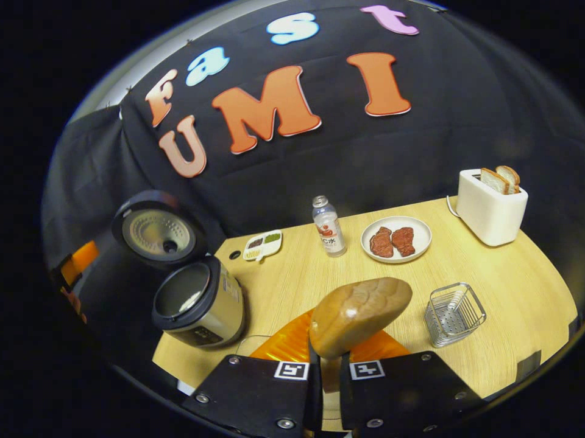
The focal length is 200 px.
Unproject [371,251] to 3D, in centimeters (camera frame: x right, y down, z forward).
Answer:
(20.9, 10.0, 48.5)

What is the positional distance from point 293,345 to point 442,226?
58.1 cm

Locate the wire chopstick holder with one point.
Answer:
(454, 314)

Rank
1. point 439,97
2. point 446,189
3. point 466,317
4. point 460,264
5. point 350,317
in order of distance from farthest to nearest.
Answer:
point 446,189, point 439,97, point 460,264, point 466,317, point 350,317

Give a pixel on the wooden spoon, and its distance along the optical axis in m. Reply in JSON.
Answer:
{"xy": [359, 314], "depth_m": 0.066}

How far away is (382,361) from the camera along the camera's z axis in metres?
0.058

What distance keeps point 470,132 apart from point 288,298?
0.898 metres

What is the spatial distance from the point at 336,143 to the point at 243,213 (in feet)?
1.718

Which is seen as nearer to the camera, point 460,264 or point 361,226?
point 460,264

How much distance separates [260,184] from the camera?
2.532ft

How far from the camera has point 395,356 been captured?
6.5 centimetres

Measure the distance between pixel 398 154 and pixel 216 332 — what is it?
0.785 m

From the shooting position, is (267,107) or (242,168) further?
(242,168)

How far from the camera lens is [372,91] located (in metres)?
0.477

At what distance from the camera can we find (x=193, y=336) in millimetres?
292

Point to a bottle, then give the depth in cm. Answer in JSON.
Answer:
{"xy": [328, 226], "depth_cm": 48.5}

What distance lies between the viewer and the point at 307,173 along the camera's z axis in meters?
0.704

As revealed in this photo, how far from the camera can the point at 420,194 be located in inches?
25.12

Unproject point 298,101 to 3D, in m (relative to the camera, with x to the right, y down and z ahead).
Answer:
(0.000, -0.444, 0.547)

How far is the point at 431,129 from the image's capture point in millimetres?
489
